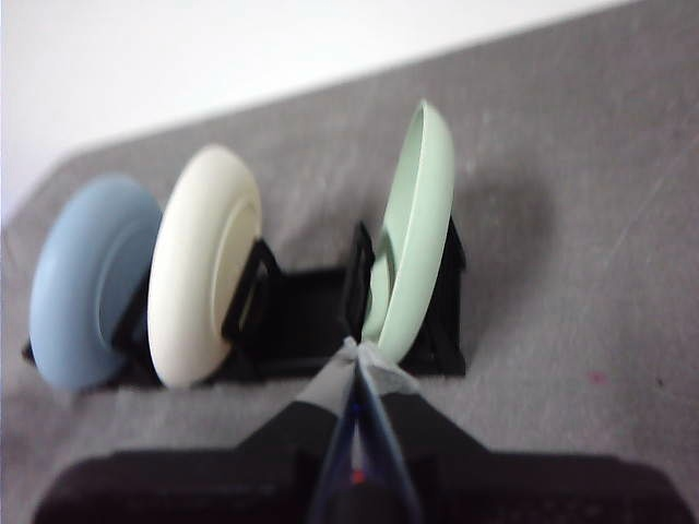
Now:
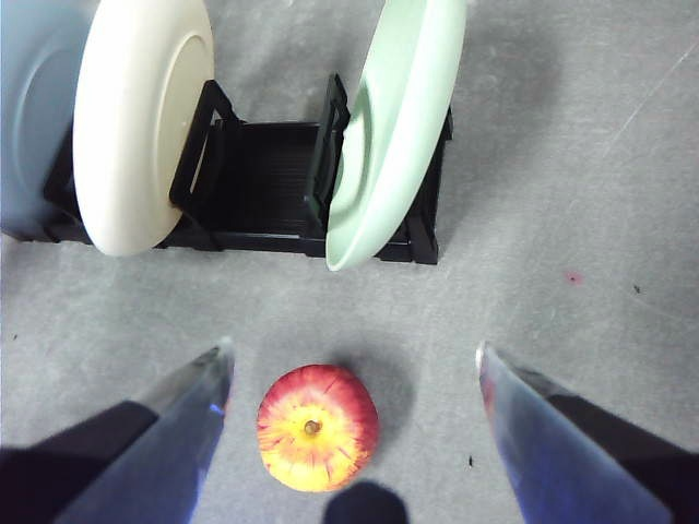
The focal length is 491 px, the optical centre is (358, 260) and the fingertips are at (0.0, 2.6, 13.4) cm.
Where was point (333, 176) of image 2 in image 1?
[363, 304]
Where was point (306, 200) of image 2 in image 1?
[339, 320]
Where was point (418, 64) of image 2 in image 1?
[420, 192]
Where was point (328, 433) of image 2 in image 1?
out of view
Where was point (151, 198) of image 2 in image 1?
[207, 332]
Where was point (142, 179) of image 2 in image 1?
[201, 315]
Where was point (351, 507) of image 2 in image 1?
out of view
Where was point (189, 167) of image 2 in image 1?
[239, 308]
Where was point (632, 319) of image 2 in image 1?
[661, 411]
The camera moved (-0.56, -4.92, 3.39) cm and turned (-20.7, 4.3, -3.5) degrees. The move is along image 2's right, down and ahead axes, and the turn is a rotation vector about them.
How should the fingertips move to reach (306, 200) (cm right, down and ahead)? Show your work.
Match in image 1: (339, 320)
Lens distortion: small
Without the rotation = (339, 320) rotated by (20.7, -4.3, 3.5) degrees = (303, 137)
Shift in y = 137 − 200 = -63 px
Pixels from centre = 137 − 260 = -123 px
Depth = (focal length × move down − pixels from centre × move ahead) / shift = (491 × (-4.92) − (-123) × 3.39) / (-63) = (-2415.72 − (-416.97)) / (-63) = -1998.75 / (-63) = 31.7 cm
Right of the camera = (x − centre x) × depth / focal length = (306 − 358) × 31.7 / 491 = -3.4 cm
Down from the camera = (y − centre y) × depth / focal length = (200 − 260) × 31.7 / 491 = -3.9 cm
From the fingertips = (right, down, depth) − fingertips = (-3.4, -3.9, 31.7) − (0.0, 2.6, 13.4) = (-3.4, -6.5, 18.3) cm
Would the fingertips close on that exact spot? no
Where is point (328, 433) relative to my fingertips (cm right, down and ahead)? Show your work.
Match in image 1: out of view, so can't triangulate
Estimated depth ≈ 27.8 cm
Right of the camera = (x − centre x) × depth / focal length = (328 − 358) × 27.8 / 491 = -1.7 cm
Down from the camera = (y − centre y) × depth / focal length = (433 − 260) × 27.8 / 491 = 9.8 cm
From the fingertips = (right, down, depth) − fingertips = (-1.7, 9.8, 27.8) − (0.0, 2.6, 13.4) = (-1.7, 7.2, 14.4) cm
Would the fingertips close on that exact spot? no
